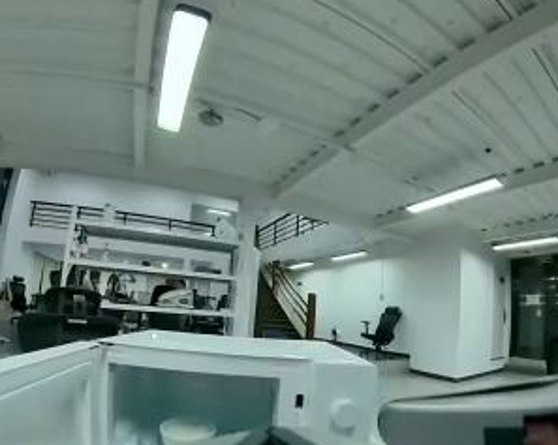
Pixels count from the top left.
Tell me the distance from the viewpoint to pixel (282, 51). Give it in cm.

About 206 centimeters

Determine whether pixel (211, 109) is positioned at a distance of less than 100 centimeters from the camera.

No

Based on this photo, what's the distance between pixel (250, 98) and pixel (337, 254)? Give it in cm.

About 352 centimeters

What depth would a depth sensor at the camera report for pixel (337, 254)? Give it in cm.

About 533 centimeters

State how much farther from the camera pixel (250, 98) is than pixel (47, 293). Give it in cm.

About 150 centimeters

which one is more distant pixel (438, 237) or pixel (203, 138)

Pixel (438, 237)

